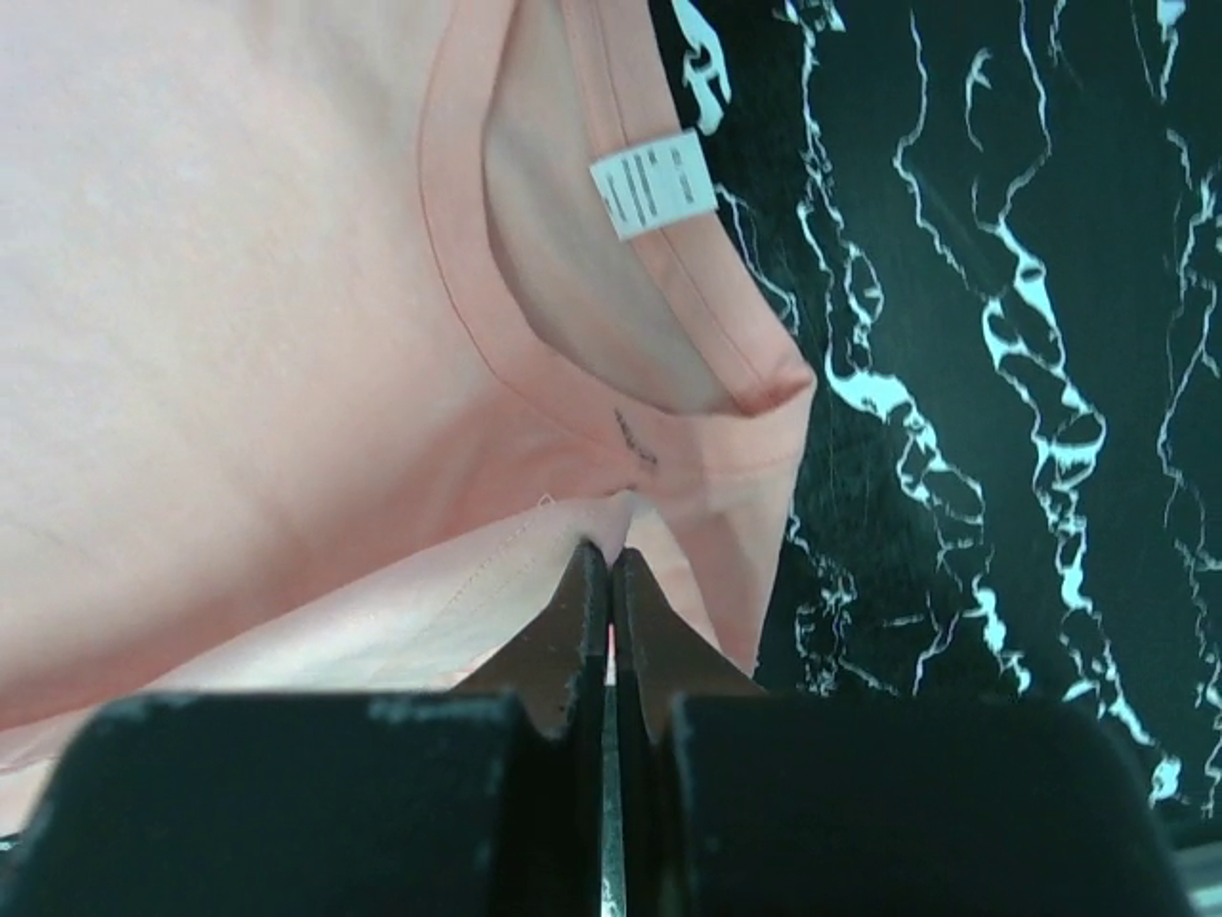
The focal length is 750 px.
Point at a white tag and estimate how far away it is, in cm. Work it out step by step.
Pixel: (655, 186)
Opposite edges: (604, 201), (706, 168)
Size in the image = sqrt((706 - 604)^2 + (201 - 168)^2) = 107 px
Physical size ≈ 3.4 cm
Distance from the camera = focal length * physical size / size in the image = 750 * 3.4 / 107 = 23.8 cm
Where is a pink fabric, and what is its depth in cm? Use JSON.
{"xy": [340, 358], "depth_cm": 26.1}
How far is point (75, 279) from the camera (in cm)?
25.2
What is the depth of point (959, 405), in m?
0.265
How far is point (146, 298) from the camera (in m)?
0.254
